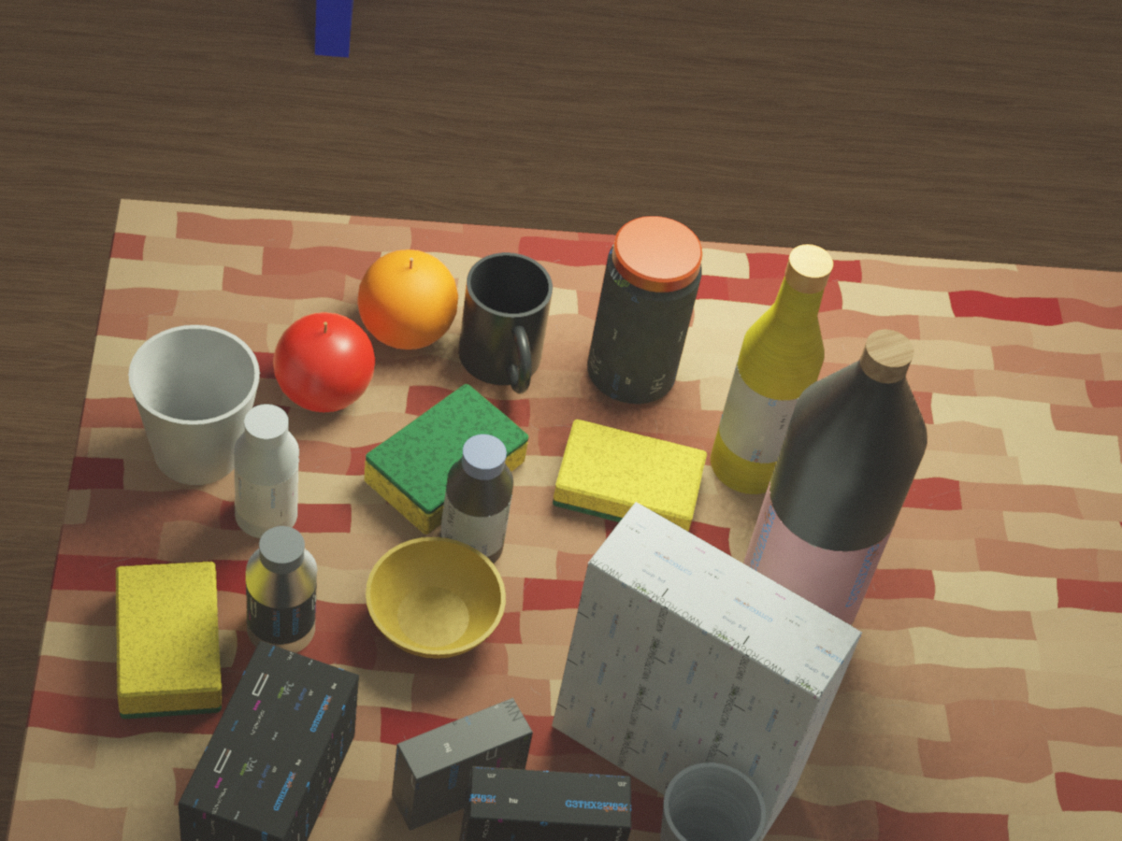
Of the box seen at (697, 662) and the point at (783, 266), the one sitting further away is the point at (783, 266).
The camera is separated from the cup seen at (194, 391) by 5.0 ft.
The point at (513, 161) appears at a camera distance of 8.6 ft.
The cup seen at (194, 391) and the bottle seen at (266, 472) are 0.4 ft apart.
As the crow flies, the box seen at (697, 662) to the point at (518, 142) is 4.9 ft.
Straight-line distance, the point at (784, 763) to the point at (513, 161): 4.9 ft.
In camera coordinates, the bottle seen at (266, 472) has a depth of 4.6 ft.
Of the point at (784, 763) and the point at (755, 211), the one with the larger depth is the point at (755, 211).
